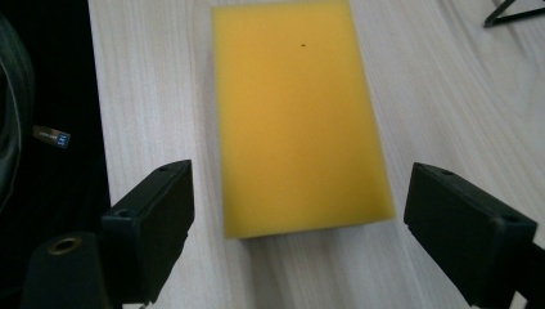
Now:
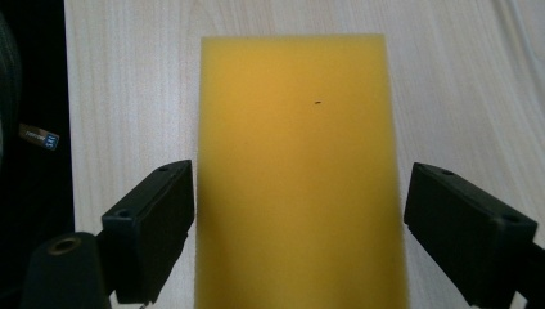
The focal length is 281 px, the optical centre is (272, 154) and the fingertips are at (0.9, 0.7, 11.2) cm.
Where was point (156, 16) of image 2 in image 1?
[165, 6]
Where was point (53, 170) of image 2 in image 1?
[66, 165]
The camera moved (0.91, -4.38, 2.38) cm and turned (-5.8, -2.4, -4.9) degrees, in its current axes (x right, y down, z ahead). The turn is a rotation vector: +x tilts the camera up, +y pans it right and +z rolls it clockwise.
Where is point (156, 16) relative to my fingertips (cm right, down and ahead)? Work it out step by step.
Match in image 1: (165, 6)
Lens distortion: small
Without the rotation = (165, 6) rotated by (5.8, 2.4, 4.9) degrees = (187, -39)
Disparity in y = -39 - 16 = -55 px
Pixels from centre = -39 - 154 = -193 px
Depth = (focal length · move down - pixels from centre · move ahead) / disparity = (281 · (-4.38) - (-193) · 2.38) / (-55) = (-1230.78 - (-459.34)) / (-55) = -771.44 / (-55) = 14.0 cm
Right of the camera = (x - centre x) · depth / focal length = (156 - 272) · 14.0 / 281 = -5.8 cm
Down from the camera = (y - centre y) · depth / focal length = (16 - 154) · 14.0 / 281 = -6.9 cm
From the fingertips = (right, down, depth) - fingertips = (-5.8, -6.9, 14.0) - (0.9, 0.7, 11.2) = (-6.7, -7.6, 2.8) cm
Between the fingers? no
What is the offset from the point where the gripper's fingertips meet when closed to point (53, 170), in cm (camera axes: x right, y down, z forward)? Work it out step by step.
Match in image 1: (66, 165)
Lens distortion: small
Without the rotation = (66, 165) rotated by (5.8, 2.4, 4.9) degrees = (84, 120)
Disparity in y = 120 - 170 = -50 px
Pixels from centre = 120 - 154 = -34 px
Depth = (focal length · move down - pixels from centre · move ahead) / disparity = (281 · (-4.38) - (-34) · 2.38) / (-50) = (-1230.78 - (-80.92)) / (-50) = -1149.86 / (-50) = 23.0 cm
Right of the camera ≈ -18.1 cm
Down from the camera ≈ 1.4 cm
From the fingertips = (right, down, depth) - fingertips = (-18.1, 1.4, 23.0) - (0.9, 0.7, 11.2) = (-19.0, 0.7, 11.8) cm
Between the fingers? no
